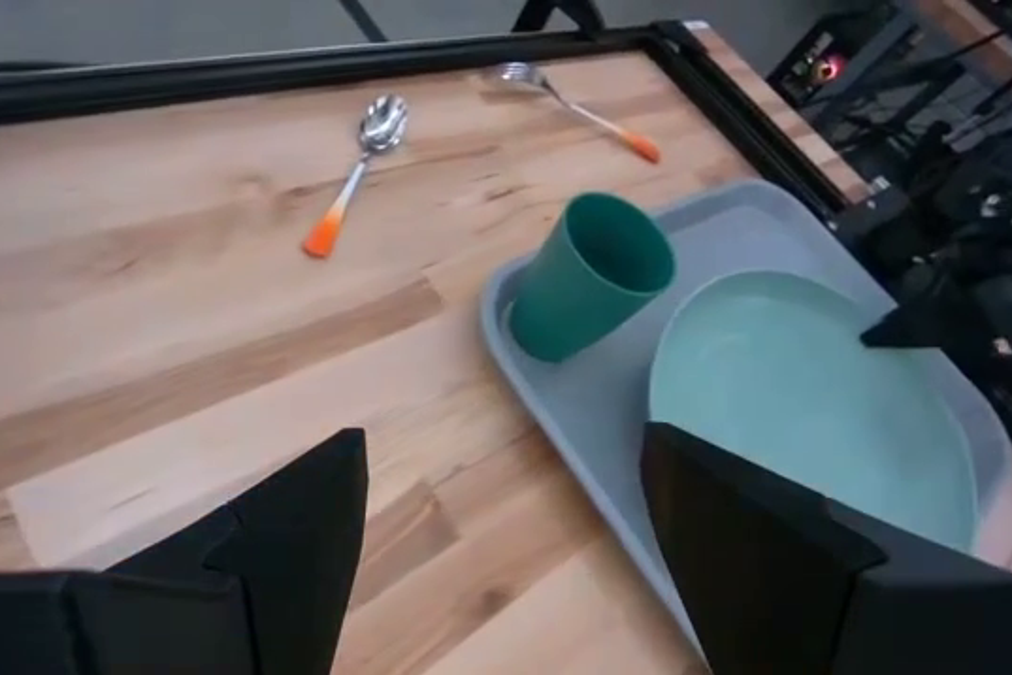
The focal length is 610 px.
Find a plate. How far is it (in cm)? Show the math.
Pixel: (820, 406)
Edge pixels: (669, 322), (969, 455)
Size in the image = sqrt((969 - 669)**2 + (455 - 322)**2) = 328 px
True size ~ 24.0 cm
Depth = focal length * true size / size in the image = 610 * 24.0 / 328 = 44.6 cm
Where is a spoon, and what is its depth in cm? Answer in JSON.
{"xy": [379, 131], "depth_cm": 47.8}
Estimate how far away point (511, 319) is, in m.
0.428
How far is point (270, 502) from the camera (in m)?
0.075
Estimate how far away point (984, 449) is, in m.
0.551
